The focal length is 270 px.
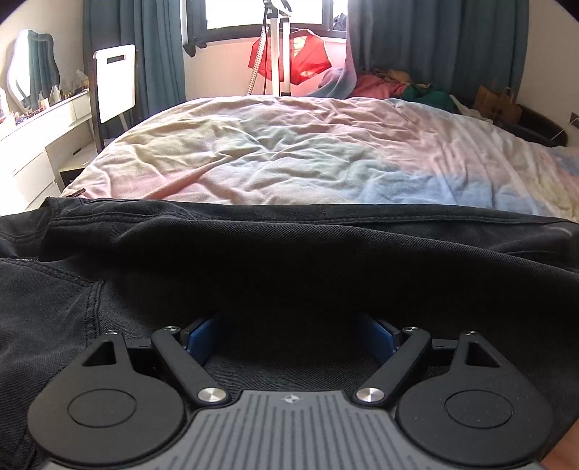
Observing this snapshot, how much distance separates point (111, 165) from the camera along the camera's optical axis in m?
0.365

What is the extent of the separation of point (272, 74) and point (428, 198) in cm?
102.4

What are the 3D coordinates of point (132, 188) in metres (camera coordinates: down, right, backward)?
(-0.086, -0.212, -0.311)

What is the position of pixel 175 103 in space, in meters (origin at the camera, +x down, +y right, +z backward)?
(-0.953, -0.741, -1.431)

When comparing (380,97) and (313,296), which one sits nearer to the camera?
(313,296)

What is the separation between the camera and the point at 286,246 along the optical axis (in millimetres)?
153

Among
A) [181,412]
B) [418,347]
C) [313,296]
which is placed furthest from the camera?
[313,296]

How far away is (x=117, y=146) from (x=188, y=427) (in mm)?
543

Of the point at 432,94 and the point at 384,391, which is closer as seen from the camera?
the point at 384,391

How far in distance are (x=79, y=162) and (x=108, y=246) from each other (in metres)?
1.420

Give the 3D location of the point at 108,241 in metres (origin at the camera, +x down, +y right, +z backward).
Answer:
(-0.009, -0.140, -0.174)

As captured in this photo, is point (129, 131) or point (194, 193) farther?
point (129, 131)

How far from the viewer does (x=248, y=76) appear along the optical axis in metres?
1.419

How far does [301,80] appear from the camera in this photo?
1.179m

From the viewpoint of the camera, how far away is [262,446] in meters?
0.045

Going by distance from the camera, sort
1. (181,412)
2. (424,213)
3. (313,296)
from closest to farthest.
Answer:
(181,412) < (313,296) < (424,213)

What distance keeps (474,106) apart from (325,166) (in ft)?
5.663

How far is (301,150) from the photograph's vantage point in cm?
40.0

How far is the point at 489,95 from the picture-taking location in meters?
1.144

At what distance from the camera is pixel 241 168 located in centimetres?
34.5

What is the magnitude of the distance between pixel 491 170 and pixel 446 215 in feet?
1.037

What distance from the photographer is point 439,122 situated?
0.532 meters

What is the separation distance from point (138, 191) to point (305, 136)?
29.2 cm
